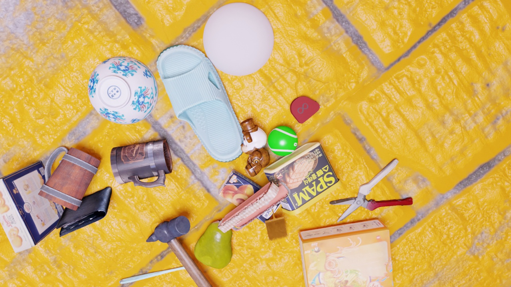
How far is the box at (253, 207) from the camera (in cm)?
76.3
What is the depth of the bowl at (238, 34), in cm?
75.5
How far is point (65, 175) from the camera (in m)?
0.726
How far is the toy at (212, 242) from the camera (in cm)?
83.6
